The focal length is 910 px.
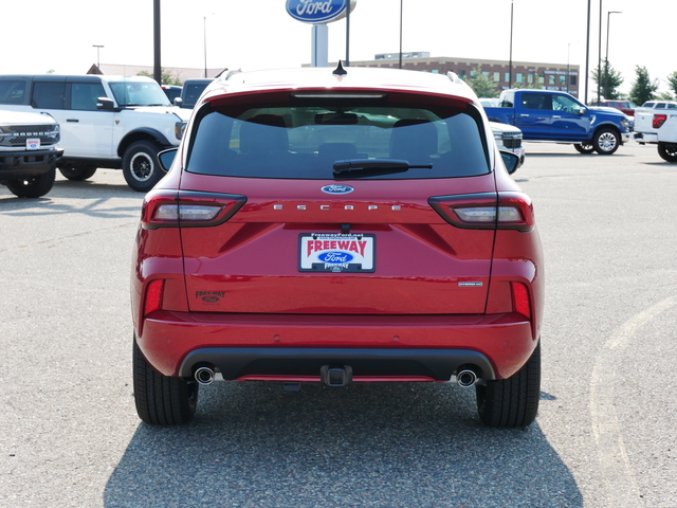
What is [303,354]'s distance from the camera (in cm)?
377

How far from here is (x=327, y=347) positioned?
12.4 ft

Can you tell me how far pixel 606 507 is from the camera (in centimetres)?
356

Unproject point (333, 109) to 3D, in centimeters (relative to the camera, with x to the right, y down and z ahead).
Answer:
(-2, -65, 411)

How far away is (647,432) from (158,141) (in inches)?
532

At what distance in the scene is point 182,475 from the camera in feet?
12.6

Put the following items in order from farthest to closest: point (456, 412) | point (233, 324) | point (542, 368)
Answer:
point (542, 368), point (456, 412), point (233, 324)

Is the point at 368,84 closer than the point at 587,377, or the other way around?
the point at 368,84

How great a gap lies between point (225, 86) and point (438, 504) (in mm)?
2106

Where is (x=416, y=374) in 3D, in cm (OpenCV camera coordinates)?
(33, 51, 385)

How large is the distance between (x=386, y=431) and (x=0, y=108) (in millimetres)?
14993

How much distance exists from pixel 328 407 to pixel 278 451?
2.37ft

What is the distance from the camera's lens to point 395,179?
3.86m

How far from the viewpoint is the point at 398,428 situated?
4.51 m

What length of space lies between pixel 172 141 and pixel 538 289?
13397 millimetres

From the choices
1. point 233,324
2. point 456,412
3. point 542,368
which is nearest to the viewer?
point 233,324

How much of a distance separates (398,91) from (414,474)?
167 centimetres

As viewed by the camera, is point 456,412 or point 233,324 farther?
point 456,412

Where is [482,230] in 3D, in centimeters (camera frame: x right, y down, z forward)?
(60, -10, 381)

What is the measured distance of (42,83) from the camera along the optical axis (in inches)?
687

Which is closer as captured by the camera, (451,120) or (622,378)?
(451,120)

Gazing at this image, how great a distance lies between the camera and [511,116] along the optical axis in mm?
29969

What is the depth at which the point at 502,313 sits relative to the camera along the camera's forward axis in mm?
3869
